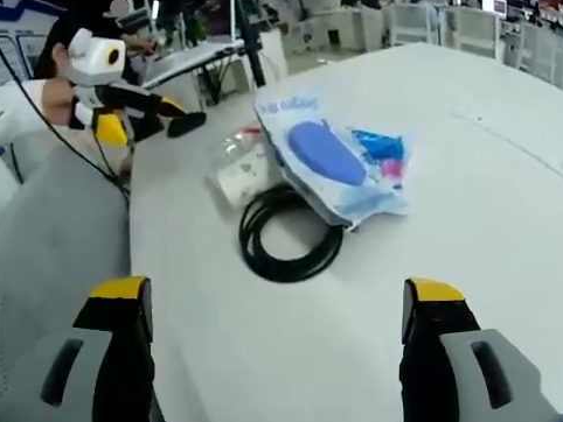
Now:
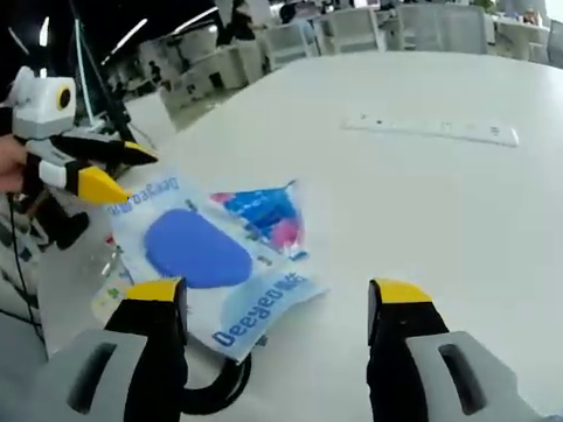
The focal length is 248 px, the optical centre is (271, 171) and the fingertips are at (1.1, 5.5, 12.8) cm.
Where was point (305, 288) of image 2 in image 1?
[397, 205]
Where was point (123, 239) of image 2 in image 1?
[271, 129]
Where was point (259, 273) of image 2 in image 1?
[369, 185]
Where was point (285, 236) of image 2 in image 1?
[391, 169]
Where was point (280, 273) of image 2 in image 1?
[383, 190]
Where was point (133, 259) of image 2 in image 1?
[281, 145]
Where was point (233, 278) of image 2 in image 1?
[351, 180]
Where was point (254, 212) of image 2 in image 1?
[371, 145]
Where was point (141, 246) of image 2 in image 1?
[286, 139]
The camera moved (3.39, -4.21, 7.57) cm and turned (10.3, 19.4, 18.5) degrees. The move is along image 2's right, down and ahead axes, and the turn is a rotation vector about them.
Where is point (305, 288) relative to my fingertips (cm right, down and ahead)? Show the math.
In image 1: (397, 205)
Lens distortion: too large to triangulate
Depth by eye ~ 17.0 cm
Right of the camera ~ 2.6 cm
Down from the camera ~ 8.8 cm
Offset = (right, down, depth) - fingertips = (2.6, 8.8, 17.0) - (1.1, 5.5, 12.8) = (1.5, 3.3, 4.2) cm
Would closing now pinch that exact spot? no
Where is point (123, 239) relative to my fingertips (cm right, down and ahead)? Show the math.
In image 1: (271, 129)
Lens distortion: too large to triangulate
Depth by eye ~ 18.6 cm
Right of the camera ~ -13.2 cm
Down from the camera ~ 6.1 cm
Offset = (right, down, depth) - fingertips = (-13.2, 6.1, 18.6) - (1.1, 5.5, 12.8) = (-14.3, 0.6, 5.8) cm
Would closing now pinch that exact spot? no
